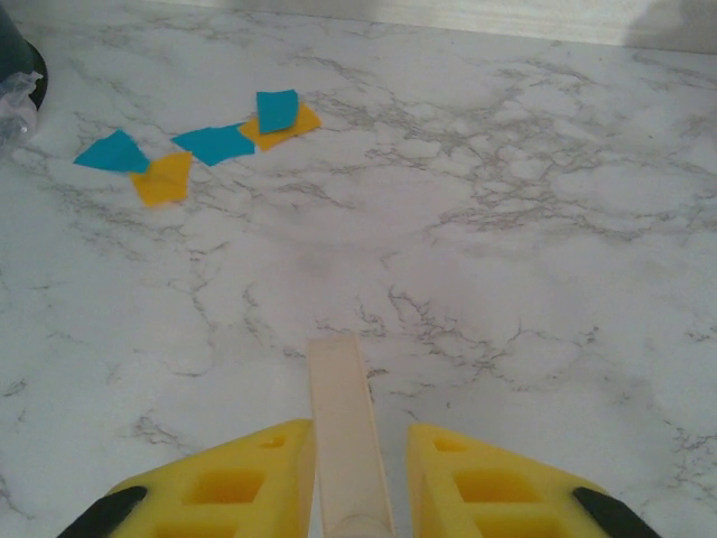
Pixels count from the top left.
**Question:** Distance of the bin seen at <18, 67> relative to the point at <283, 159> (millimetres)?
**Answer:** 243 mm

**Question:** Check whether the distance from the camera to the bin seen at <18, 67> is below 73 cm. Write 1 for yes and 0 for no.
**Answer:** 1

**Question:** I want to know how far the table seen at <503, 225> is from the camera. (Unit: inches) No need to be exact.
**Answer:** 14 in

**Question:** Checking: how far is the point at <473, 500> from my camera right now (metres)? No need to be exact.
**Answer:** 0.07 m

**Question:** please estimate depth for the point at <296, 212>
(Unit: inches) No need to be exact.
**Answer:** 14 in

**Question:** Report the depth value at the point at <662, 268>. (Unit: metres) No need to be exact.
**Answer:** 0.33 m

